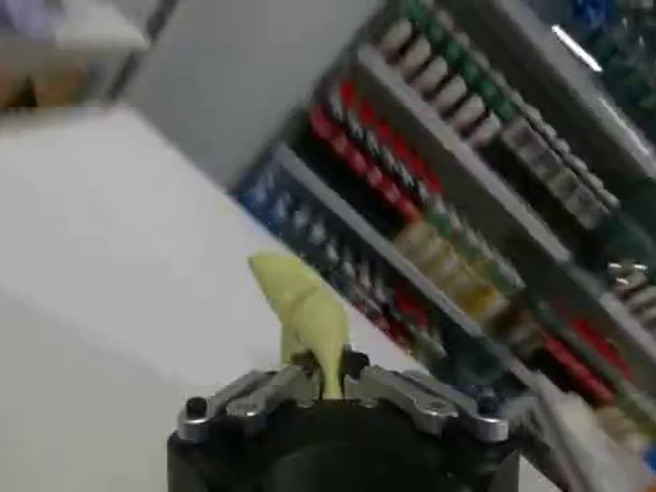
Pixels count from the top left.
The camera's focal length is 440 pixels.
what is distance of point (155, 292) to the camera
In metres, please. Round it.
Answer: around 0.39 m
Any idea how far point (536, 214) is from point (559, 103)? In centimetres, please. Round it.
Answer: around 37 cm
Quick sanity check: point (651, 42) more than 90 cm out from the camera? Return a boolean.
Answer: true
